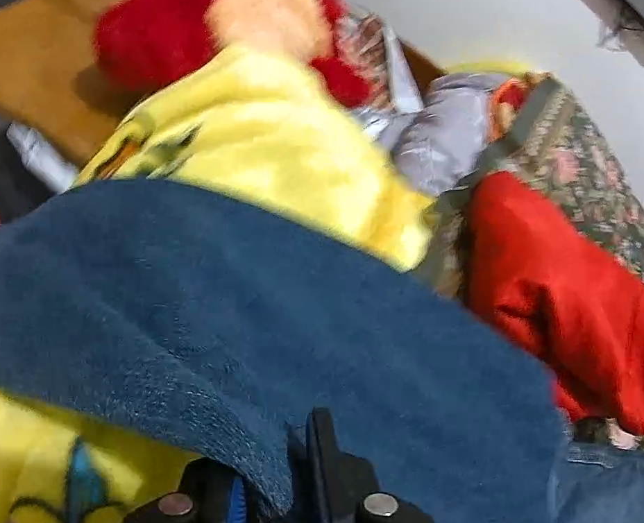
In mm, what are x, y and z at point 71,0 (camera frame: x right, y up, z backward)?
(-272, 316, -361)

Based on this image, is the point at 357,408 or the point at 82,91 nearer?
the point at 357,408

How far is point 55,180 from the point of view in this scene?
28.6 centimetres

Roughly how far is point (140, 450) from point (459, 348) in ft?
0.51

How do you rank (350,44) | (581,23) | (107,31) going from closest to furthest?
1. (107,31)
2. (350,44)
3. (581,23)

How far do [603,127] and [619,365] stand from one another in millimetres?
1286

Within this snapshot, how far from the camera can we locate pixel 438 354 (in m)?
0.19

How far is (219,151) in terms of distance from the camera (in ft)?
0.72

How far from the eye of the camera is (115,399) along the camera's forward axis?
0.300ft

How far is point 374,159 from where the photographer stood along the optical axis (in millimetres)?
275

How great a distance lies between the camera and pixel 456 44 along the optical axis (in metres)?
1.26

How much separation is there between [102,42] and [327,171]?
0.21 metres

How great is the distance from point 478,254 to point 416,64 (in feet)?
2.13

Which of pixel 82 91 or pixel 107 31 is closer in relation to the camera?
pixel 107 31

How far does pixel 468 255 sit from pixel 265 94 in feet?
0.65

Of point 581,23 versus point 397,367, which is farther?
point 581,23

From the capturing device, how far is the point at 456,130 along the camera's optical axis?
0.46 meters

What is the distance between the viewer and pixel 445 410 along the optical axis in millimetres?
180

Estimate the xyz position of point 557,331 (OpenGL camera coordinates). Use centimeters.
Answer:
(16.4, -4.3, -25.9)

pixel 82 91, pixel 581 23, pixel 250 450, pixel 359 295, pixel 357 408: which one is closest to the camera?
pixel 250 450

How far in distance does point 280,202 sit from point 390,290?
0.225ft

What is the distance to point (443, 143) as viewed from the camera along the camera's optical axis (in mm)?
443

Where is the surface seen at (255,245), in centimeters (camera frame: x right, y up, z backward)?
(-2.6, 0.7, -16.8)
